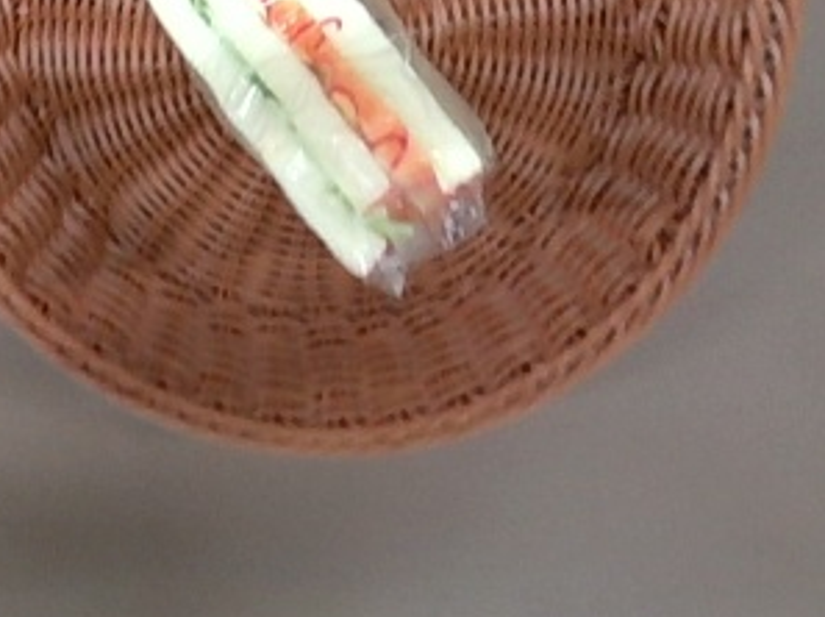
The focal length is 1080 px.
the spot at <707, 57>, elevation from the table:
4.1 centimetres
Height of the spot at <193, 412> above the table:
5.3 centimetres
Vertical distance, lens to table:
40.6 centimetres
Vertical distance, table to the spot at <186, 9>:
6.2 centimetres
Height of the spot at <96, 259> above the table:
2.2 centimetres
